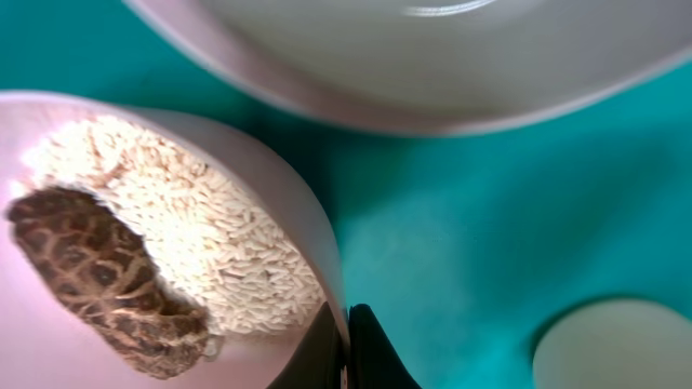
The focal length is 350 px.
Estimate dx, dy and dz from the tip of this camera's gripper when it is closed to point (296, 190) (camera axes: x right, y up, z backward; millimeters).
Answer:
(-14, 35, -11)

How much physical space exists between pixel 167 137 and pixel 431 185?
78 millimetres

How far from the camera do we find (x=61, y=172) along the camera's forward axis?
0.328 ft

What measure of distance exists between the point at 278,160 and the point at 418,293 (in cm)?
7.0

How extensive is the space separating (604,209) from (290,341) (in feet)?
0.369

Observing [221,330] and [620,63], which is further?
[221,330]

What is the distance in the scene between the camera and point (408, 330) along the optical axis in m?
0.136

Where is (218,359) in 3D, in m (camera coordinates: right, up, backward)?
(-0.044, -0.056, -0.120)

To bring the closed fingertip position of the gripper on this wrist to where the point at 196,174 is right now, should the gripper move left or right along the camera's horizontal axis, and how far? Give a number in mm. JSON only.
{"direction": "left", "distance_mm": 42}

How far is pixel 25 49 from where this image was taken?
0.345 feet

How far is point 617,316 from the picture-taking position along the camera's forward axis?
0.119 m

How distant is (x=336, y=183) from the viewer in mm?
115

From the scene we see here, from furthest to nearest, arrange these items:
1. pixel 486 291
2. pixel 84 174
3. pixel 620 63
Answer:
1. pixel 486 291
2. pixel 84 174
3. pixel 620 63

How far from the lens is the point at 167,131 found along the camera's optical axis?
0.295 feet

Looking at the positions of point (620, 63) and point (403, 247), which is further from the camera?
point (403, 247)

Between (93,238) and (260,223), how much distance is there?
51 millimetres

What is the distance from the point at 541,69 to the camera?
0.274 ft

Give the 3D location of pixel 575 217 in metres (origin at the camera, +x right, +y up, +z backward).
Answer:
(0.075, -0.007, -0.114)

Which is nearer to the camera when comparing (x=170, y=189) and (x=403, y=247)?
(x=170, y=189)

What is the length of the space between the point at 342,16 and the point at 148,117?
58mm

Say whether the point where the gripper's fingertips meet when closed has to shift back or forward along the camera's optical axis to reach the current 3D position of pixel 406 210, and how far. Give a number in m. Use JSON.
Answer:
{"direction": "forward", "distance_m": 0.022}

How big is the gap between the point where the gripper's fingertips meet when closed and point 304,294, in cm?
2.1

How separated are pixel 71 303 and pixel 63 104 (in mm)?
63

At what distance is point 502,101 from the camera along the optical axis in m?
0.083

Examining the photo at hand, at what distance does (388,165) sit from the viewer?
0.112 meters

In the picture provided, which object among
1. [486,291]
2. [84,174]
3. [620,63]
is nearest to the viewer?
[620,63]

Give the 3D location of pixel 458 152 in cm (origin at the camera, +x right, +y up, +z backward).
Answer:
(3.4, 1.3, -10.8)
